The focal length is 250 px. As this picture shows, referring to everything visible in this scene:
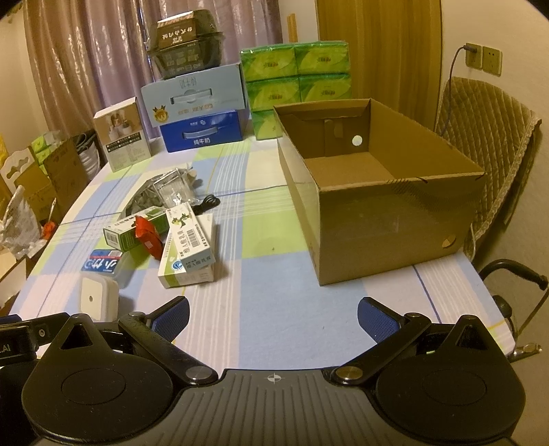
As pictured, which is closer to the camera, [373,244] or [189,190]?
[373,244]

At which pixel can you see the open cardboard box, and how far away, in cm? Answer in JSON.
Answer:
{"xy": [384, 192], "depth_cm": 21.6}

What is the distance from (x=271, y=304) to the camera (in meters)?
0.285

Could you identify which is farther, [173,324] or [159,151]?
[159,151]

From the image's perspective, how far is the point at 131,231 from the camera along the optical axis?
1.104 ft

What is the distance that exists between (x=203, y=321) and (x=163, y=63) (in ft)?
2.070

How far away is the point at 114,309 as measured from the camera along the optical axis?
10.59 inches

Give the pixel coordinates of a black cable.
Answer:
(206, 202)

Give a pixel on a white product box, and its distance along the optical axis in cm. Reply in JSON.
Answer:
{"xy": [122, 137], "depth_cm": 59.6}

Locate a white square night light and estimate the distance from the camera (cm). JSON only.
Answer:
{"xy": [98, 302], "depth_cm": 25.5}

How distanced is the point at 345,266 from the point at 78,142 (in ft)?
5.789

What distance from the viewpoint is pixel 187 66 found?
521 mm

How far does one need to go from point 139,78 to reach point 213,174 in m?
1.355

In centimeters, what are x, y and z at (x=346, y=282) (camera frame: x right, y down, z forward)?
(8.7, 5.4, 29.3)

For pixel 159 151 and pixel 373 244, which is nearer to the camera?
pixel 373 244

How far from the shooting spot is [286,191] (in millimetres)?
460

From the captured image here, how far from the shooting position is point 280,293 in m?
0.295

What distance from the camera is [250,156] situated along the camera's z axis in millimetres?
583

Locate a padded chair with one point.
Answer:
(487, 148)

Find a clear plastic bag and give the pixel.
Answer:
(161,190)

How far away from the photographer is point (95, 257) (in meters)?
0.331

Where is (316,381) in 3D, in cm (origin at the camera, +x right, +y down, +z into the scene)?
(1.1, 3.5, 5.4)

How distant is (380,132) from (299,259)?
0.333 metres
